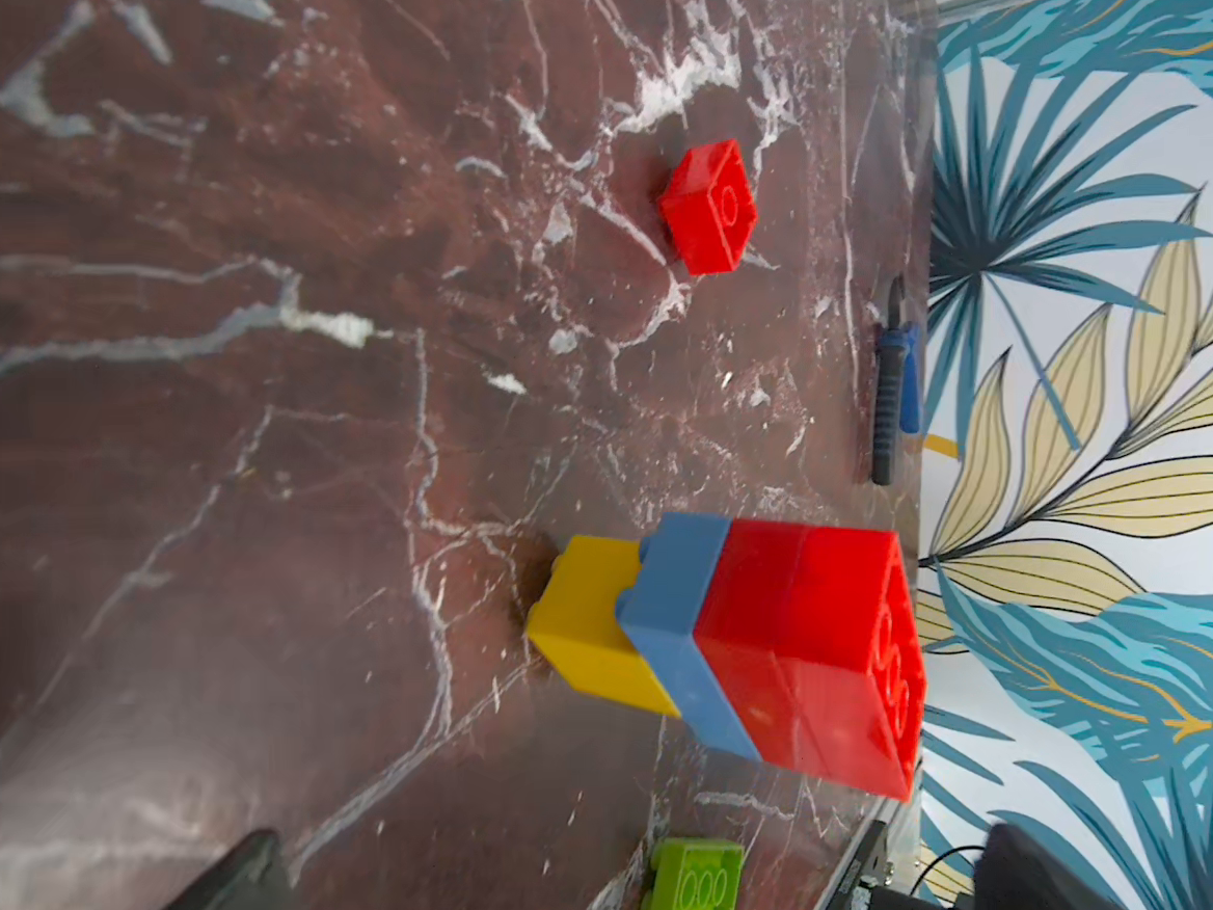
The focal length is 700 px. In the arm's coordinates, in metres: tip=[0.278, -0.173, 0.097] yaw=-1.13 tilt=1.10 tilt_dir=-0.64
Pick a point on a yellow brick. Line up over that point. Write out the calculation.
Yellow brick: at (574, 633)
Spot straight below the gripper: (269, 727)
Offset right in the image ≈ 0.071 m
Offset up in the image ≈ 0.004 m
Image right, in the arm's axes = (cos(yaw), sin(yaw)) = (cos(-1.13), sin(-1.13)) = (0.427, -0.904)
Image up, in the arm's axes = (-sin(yaw), cos(yaw)) = (0.904, 0.427)
Move = offset right · image right + offset up · image up = 0.071 · (0.427, -0.904) + 0.004 · (0.904, 0.427) = (0.034, -0.062) m
New position = tip + move = (0.278, -0.173) + (0.034, -0.062) = (0.312, -0.235) m
Distance to move = √(0.034² + (-0.062)²) = 0.071 m
Already lined up (within 0.02 m)? 0.071 ≥ 0.02, so no
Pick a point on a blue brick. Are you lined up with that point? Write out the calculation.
Blue brick: at (684, 546)
Spot straight below the gripper: (269, 727)
Offset right in the image ≈ 0.072 m
Offset up in the image ≈ 0.028 m
Image right, in the arm's axes = (cos(yaw), sin(yaw)) = (cos(-1.13), sin(-1.13)) = (0.427, -0.904)
Image up, in the arm's axes = (-sin(yaw), cos(yaw)) = (0.904, 0.427)
Move = offset right · image right + offset up · image up = 0.072 · (0.427, -0.904) + 0.028 · (0.904, 0.427) = (0.056, -0.053) m
New position = tip + move = (0.278, -0.173) + (0.056, -0.053) = (0.334, -0.226) m
Distance to move = √(0.056² + (-0.053)²) = 0.077 m
Lined up (within 0.02 m)? 0.077 ≥ 0.02, so no
